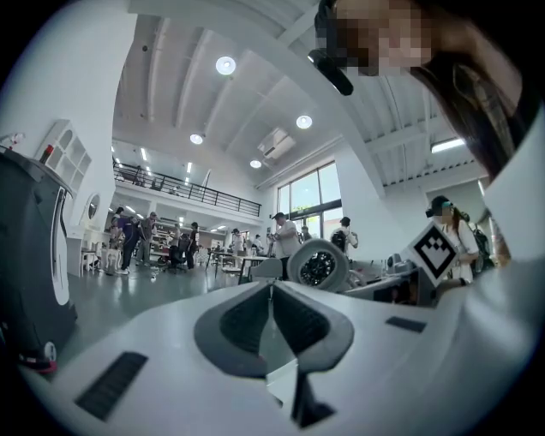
<question>what is distance of the point at 279,121 to the camera
Use a full sentence.</question>
<answer>The distance between the lens and the point at 279,121 is 4.52 meters.</answer>
<question>Is the distance from the camera to the point at 327,180 smaller than the distance from the camera to the point at 376,255?</question>
<answer>No.</answer>
<question>How far does the point at 319,194 lie from the point of view of this shot? Use a full sentence.</question>
<answer>The camera's distance to the point at 319,194 comes out to 5.11 meters.</answer>
<question>Estimate how far from the lens the point at 177,136 is. Use a full sentence.</question>
<answer>Judging by eye, the point at 177,136 is 4.85 meters from the camera.</answer>
<question>How far into the scene is the point at 169,144, counting from the camera? Use a full sentence.</question>
<answer>Looking through the camera, the point at 169,144 is about 4.68 meters away.</answer>
<question>Work out how far the point at 257,171 is from the camera's viewpoint. Use a full sentence.</question>
<answer>The camera is separated from the point at 257,171 by 7.61 meters.</answer>
